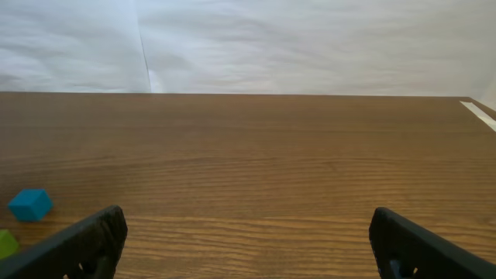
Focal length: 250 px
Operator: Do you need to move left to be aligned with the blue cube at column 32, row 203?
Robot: yes
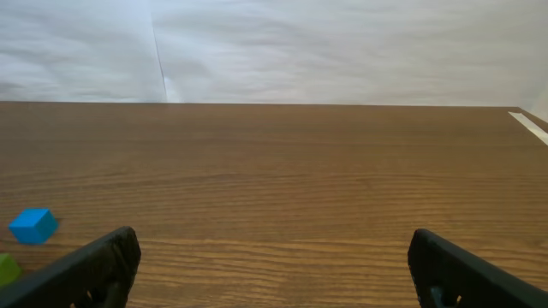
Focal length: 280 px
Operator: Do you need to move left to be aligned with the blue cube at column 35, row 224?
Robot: yes
